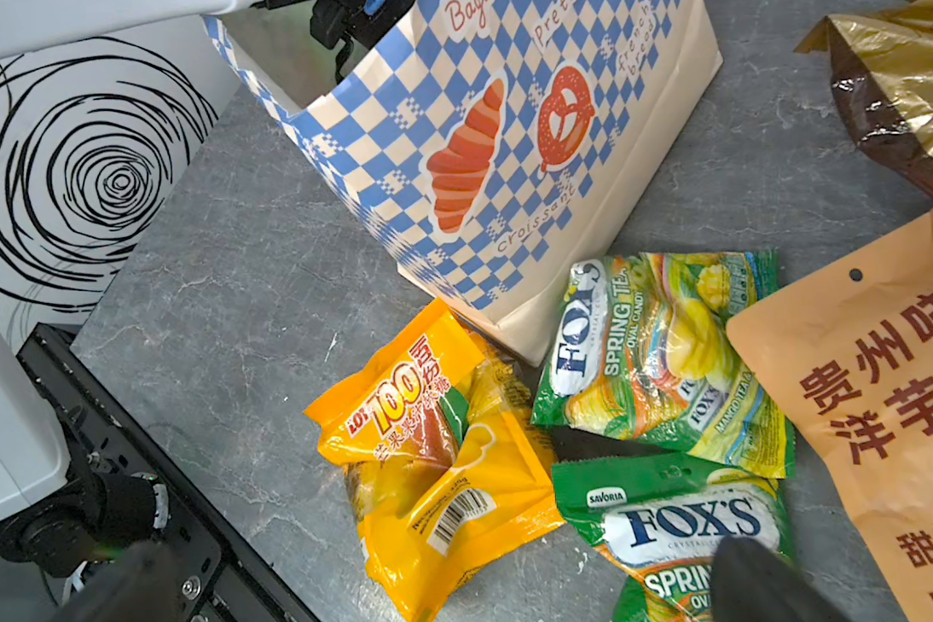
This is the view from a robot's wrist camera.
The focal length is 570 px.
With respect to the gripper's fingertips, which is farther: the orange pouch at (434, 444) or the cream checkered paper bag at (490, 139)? The orange pouch.
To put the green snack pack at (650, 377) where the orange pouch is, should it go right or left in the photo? Left.
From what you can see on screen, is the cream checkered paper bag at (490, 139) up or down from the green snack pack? Up.
